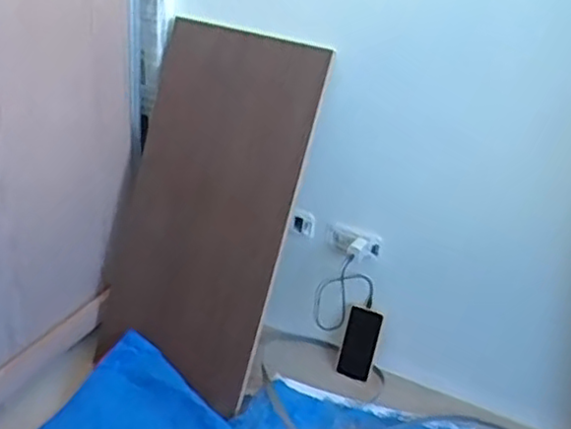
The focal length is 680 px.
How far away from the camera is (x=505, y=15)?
722mm

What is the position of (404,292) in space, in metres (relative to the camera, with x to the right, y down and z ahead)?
(0.243, 0.159, 1.391)

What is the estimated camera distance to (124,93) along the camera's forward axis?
1.314m

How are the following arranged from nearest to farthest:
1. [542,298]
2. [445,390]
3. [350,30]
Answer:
[350,30] < [542,298] < [445,390]

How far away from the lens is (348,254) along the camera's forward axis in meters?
1.327

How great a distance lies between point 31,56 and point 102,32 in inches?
6.82

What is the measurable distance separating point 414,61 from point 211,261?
655mm

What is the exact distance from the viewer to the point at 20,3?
102.3cm

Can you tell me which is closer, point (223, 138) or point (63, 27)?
point (63, 27)

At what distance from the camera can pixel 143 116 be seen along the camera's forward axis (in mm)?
1386

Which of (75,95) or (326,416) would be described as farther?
(326,416)

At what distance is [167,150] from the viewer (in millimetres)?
1363

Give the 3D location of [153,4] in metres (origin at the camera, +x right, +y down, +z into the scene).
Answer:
(-0.247, -0.391, 1.275)

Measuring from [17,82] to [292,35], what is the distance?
496mm

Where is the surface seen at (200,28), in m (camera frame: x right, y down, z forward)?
(-0.158, -0.345, 1.266)

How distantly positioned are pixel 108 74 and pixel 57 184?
224mm

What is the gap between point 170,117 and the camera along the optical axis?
1342 millimetres

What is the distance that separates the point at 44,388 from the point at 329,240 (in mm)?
627

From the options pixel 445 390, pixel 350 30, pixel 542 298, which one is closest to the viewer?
pixel 350 30

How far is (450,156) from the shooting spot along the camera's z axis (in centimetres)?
111.9

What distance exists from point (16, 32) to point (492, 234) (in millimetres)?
858

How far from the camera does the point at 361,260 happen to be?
136.9cm

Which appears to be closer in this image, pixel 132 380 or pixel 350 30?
pixel 350 30
